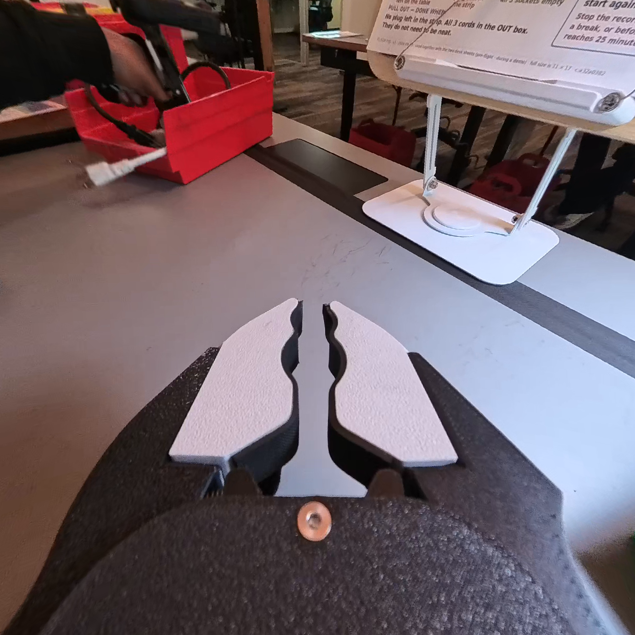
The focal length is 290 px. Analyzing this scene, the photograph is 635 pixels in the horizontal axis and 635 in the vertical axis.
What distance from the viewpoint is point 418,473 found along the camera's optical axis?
60mm

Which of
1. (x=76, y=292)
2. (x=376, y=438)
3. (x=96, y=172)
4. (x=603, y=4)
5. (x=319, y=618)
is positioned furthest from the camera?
(x=96, y=172)

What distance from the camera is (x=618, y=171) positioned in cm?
144.3

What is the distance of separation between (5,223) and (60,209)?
6.6cm

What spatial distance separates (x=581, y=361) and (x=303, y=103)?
13.613 feet

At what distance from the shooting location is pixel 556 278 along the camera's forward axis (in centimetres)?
32.7

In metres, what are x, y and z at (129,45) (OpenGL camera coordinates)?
(-0.245, 0.355, -0.376)

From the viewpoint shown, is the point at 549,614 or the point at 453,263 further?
the point at 453,263

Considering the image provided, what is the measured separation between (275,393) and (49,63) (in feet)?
1.606

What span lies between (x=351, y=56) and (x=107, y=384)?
230.2 cm

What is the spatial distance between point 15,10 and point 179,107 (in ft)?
0.525

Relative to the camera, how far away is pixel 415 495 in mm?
60

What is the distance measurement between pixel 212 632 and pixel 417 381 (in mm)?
67

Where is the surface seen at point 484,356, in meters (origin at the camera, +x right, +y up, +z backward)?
(0.149, -0.035, -0.256)

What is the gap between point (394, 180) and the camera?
1.597 ft

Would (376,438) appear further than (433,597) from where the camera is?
Yes

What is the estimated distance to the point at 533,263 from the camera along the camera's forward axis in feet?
1.108

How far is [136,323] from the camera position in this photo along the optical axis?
10.96 inches

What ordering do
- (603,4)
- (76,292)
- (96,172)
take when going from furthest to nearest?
(96,172)
(76,292)
(603,4)

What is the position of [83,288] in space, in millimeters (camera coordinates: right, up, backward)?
(-255, 32, -310)

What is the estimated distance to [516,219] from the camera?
0.365 meters

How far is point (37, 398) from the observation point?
22.6 cm

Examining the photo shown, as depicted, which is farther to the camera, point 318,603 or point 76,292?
point 76,292
